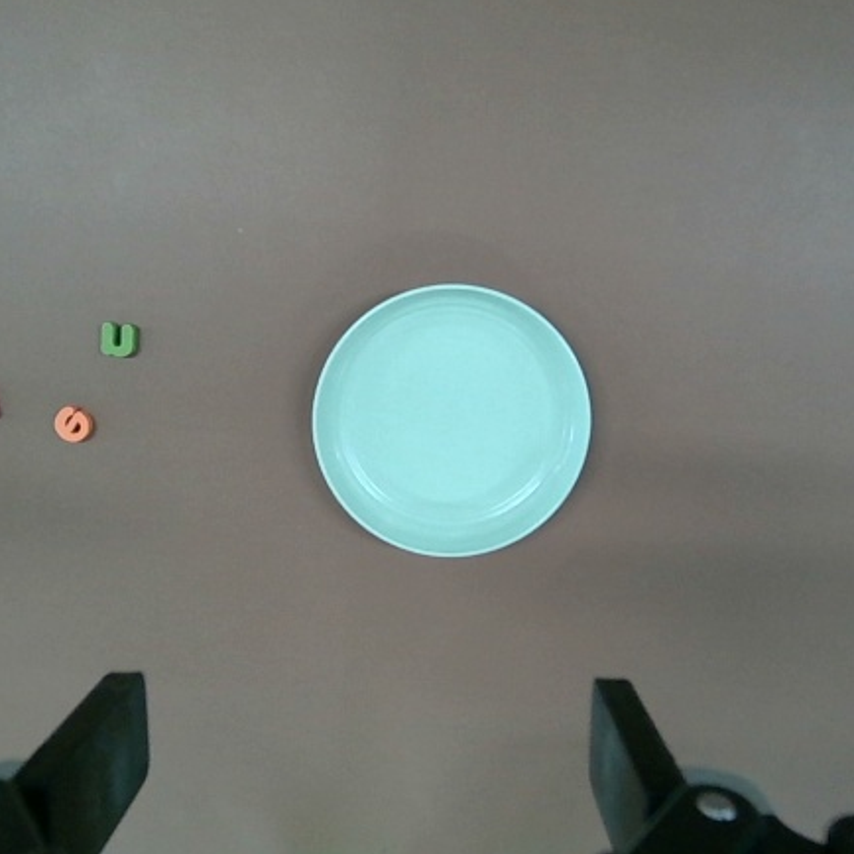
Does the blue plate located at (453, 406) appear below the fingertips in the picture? No.
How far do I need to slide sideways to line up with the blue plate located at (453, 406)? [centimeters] 3.5 cm right.
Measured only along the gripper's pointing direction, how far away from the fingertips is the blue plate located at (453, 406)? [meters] ~0.402 m.
